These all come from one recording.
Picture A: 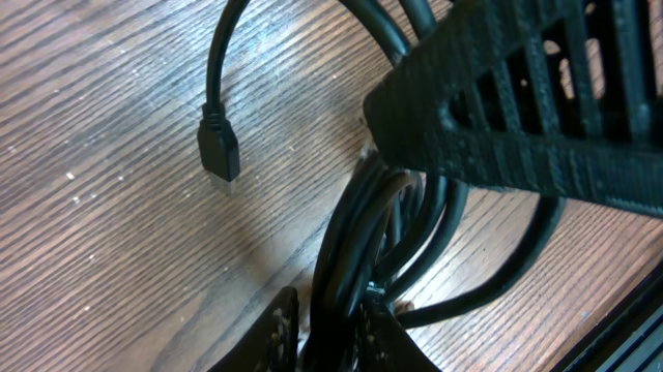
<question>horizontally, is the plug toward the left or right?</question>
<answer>Left.</answer>
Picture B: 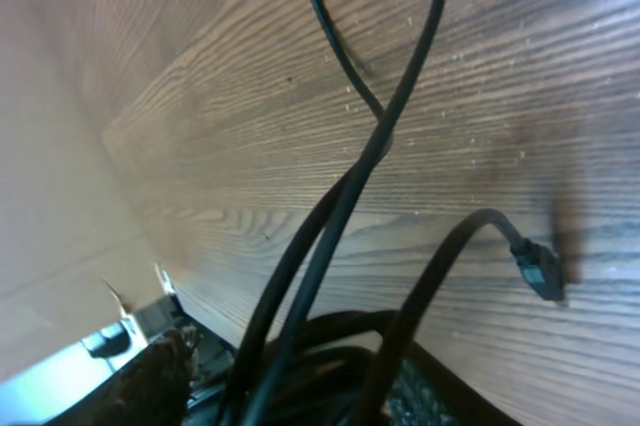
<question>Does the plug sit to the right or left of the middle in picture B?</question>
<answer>Right.</answer>
